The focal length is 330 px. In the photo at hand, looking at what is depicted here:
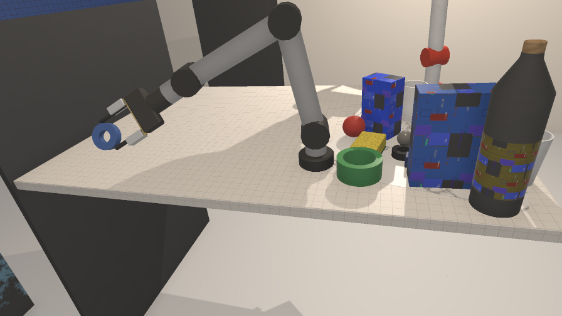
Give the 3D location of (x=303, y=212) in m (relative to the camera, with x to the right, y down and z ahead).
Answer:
(0.049, 0.118, 0.720)

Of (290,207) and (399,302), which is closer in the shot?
(290,207)

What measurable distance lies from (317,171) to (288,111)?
444 mm

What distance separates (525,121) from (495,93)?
0.210ft

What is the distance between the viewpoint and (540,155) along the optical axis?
66.2 centimetres

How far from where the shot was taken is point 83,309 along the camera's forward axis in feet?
3.921

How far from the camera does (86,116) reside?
3.824 ft

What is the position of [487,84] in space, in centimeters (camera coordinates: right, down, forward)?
(40.0, -14.2, 65.0)

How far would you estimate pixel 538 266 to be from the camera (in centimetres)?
155.7

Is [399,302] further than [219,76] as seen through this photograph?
No

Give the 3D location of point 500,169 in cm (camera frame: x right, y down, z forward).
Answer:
(38.6, 2.0, 58.9)

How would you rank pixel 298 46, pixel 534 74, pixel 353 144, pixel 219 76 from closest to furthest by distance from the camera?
pixel 534 74
pixel 298 46
pixel 353 144
pixel 219 76

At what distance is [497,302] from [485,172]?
3.711ft

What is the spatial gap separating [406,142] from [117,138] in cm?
75.4

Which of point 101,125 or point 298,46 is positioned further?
point 101,125

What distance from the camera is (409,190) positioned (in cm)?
73.1

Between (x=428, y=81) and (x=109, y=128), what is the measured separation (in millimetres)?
1061

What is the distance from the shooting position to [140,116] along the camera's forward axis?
0.840 m

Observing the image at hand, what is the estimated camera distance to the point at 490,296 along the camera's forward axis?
1.445 metres

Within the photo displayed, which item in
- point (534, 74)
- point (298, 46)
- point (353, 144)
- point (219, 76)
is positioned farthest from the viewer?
point (219, 76)

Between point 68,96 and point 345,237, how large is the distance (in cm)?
143.9

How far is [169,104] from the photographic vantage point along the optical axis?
0.835 meters

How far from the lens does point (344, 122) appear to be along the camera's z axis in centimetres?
97.1
